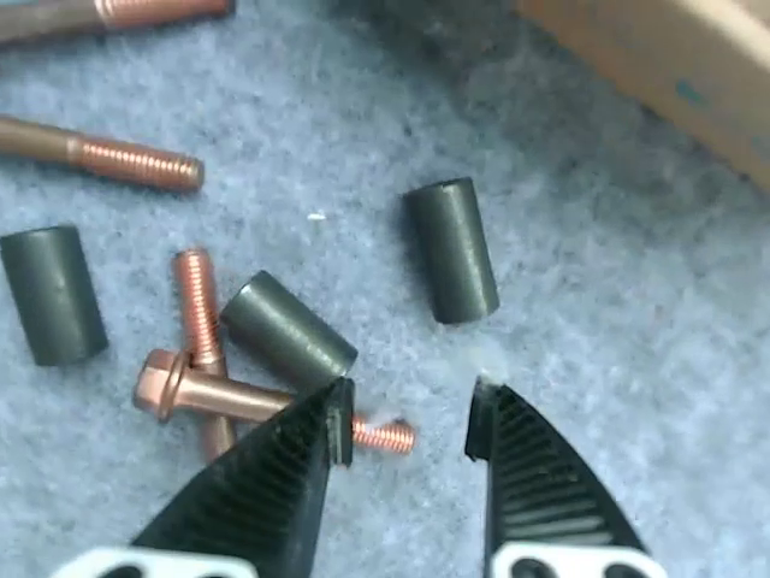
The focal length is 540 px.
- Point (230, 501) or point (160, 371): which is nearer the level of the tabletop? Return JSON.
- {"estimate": "point (160, 371)"}
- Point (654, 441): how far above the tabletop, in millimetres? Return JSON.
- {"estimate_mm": 0}
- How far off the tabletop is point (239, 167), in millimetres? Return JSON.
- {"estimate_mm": 0}
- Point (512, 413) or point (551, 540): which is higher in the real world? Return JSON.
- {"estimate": "point (551, 540)"}
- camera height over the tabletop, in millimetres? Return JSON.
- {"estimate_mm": 144}
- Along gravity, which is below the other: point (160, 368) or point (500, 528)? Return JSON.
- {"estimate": "point (160, 368)"}
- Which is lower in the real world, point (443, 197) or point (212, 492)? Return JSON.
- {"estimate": "point (443, 197)"}
